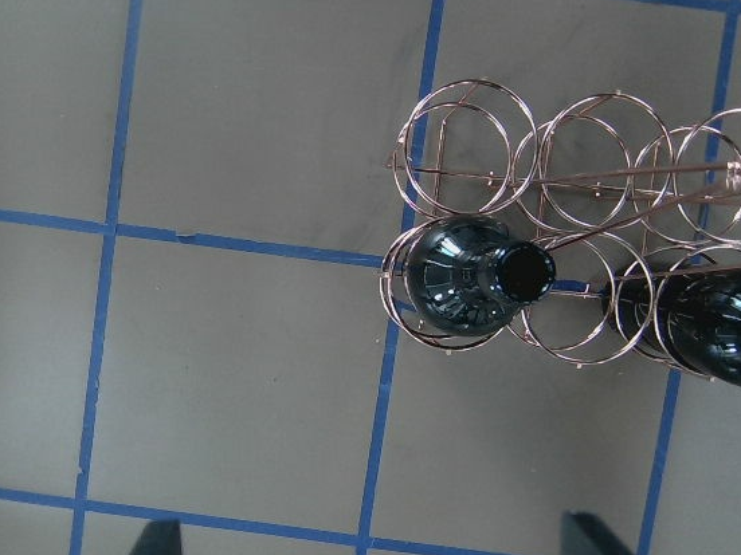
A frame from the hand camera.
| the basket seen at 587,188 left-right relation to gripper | right |
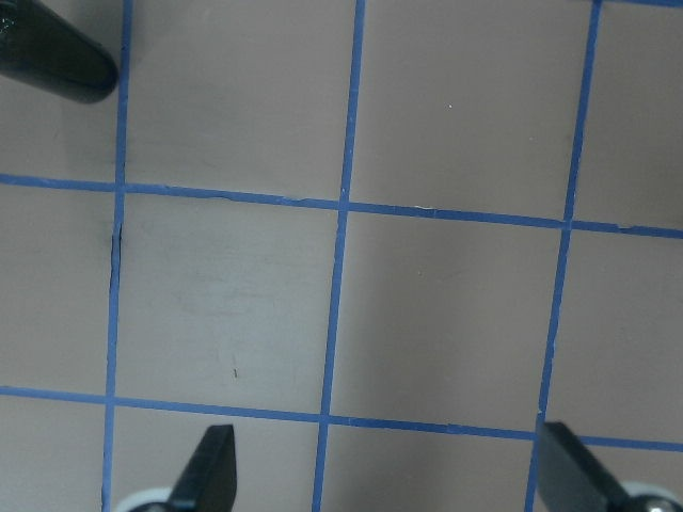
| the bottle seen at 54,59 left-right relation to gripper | left |
